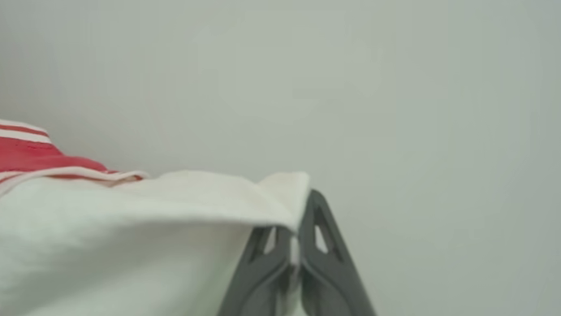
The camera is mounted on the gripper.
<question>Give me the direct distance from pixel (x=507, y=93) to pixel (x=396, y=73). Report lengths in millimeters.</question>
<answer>around 88 millimetres</answer>
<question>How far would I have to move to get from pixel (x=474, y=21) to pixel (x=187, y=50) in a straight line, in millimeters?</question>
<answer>around 220 millimetres</answer>
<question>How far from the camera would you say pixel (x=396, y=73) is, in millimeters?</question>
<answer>around 311 millimetres</answer>
